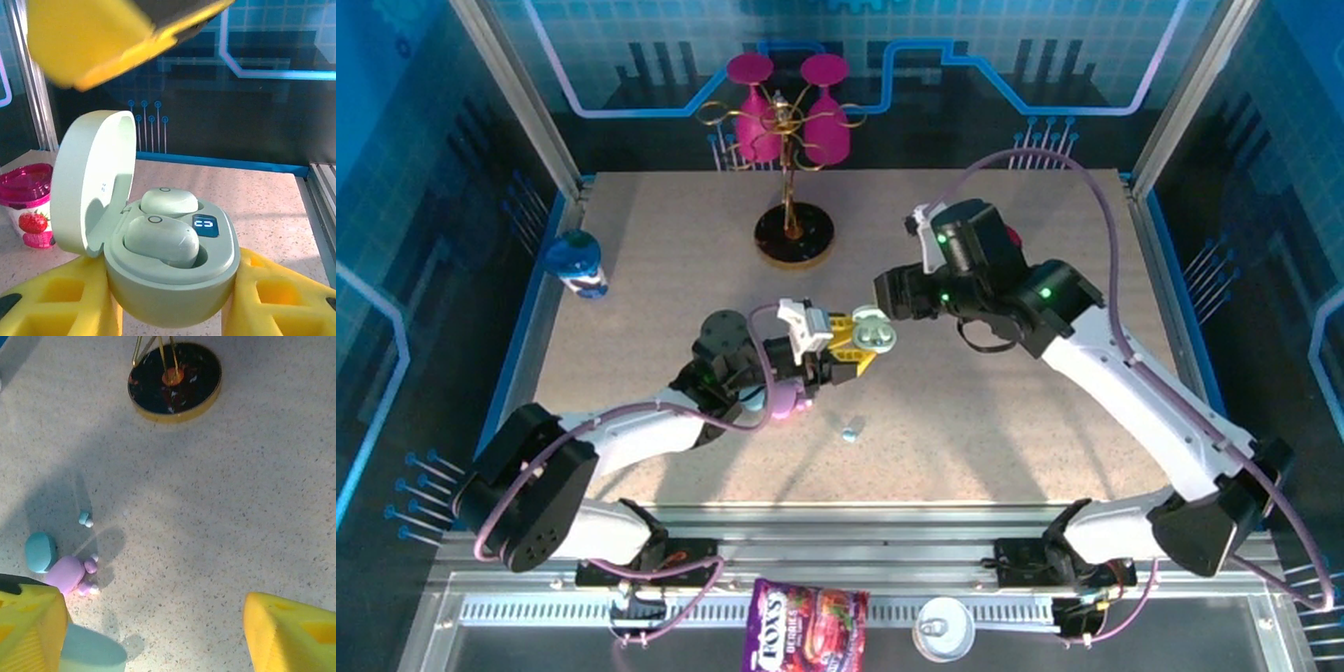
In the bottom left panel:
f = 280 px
- Tell me the width of the closed blue case located at 40,550 in the real world.
- 44 mm
- Depth reading at the pink case located at 66,574?
- 378 mm
- Depth estimate for the closed blue case located at 40,550, please.
- 399 mm
